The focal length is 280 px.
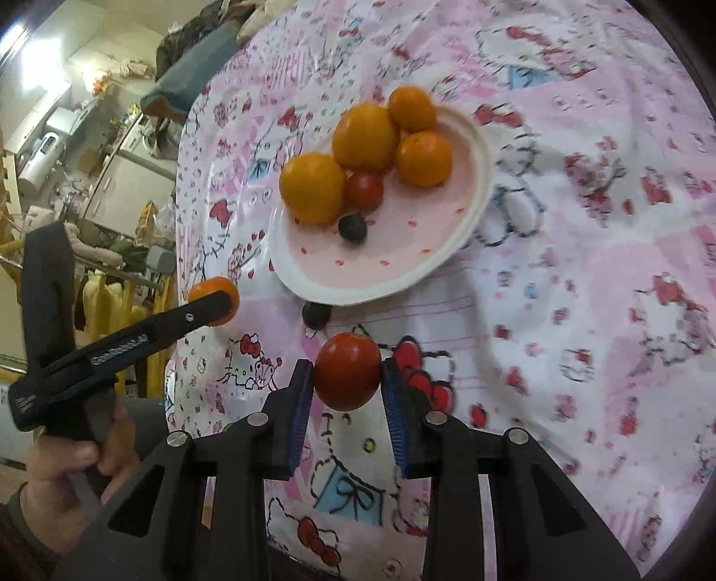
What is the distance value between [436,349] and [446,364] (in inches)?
0.45

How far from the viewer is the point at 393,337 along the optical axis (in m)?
0.177

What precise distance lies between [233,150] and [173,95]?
23.1cm

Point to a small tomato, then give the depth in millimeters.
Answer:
(364, 190), 203 millimeters

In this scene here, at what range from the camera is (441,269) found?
16.4 centimetres

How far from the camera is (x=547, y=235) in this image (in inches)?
4.91

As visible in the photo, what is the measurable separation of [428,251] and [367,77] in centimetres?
23.2

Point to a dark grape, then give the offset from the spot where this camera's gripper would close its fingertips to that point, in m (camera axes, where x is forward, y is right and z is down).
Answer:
[352,228], offset (0.074, 0.003, -0.088)

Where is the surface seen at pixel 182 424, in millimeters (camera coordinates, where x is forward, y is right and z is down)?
(268, -202, 155)

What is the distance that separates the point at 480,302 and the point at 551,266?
48 millimetres

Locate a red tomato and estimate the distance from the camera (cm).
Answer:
(348, 371), 11.4 cm

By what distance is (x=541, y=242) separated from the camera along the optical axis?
0.415 ft

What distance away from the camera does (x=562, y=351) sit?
10.7 cm

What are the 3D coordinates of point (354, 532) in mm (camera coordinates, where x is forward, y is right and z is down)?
(133, 5, 155)

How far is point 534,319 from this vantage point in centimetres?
12.2

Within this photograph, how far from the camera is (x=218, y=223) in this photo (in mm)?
313

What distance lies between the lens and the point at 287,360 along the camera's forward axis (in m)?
0.226

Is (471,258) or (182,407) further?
(182,407)

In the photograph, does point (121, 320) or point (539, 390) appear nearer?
point (539, 390)

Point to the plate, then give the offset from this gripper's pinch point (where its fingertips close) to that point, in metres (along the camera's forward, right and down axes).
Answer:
[358, 277], offset (0.069, 0.007, -0.051)

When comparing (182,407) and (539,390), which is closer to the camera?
(539,390)
